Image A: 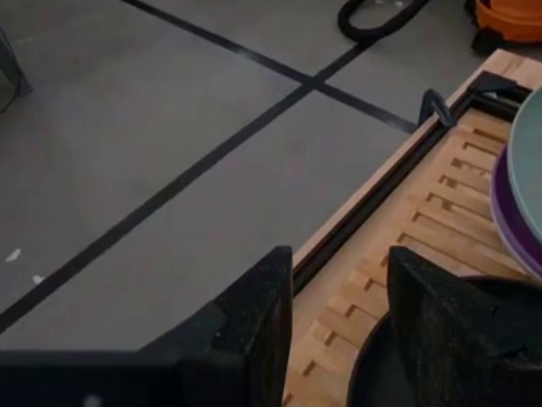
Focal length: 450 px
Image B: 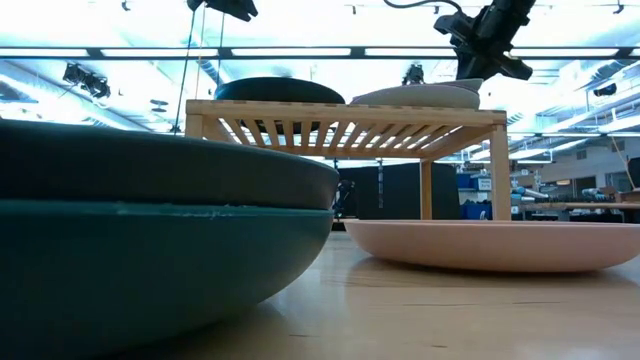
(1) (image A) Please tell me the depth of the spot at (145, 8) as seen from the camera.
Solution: about 2.91 metres
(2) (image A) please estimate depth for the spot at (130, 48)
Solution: about 2.62 metres
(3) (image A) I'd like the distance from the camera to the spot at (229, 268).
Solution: about 1.58 metres
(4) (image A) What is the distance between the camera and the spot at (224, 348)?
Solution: about 0.06 metres
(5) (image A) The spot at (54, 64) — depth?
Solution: about 2.58 metres
